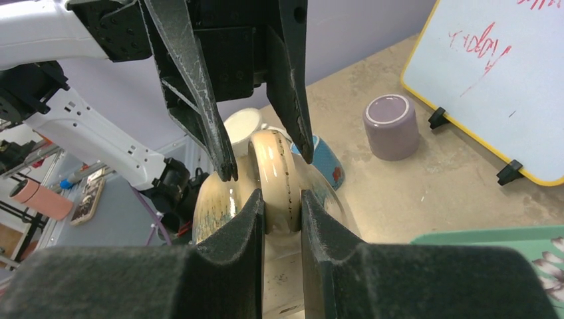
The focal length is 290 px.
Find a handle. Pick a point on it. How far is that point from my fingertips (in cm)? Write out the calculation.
Where the fingertips would meet: at (284, 193), depth ≈ 15.0 cm
Handle: at (273, 167), depth ≈ 12.9 cm
Ahead = object depth − fingertip depth = 12.9 − 15.0 = -2.1 cm
Right of the fingertips ≈ -0.5 cm
Down from the fingertips ≈ -1.4 cm
Straight-line distance = √(ahead² + right² + down²) = √((-2.1)² + (-0.5)² + (-1.4)²) = 2.6 cm
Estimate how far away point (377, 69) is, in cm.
68.3
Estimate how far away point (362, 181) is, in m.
0.52
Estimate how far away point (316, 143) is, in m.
0.47
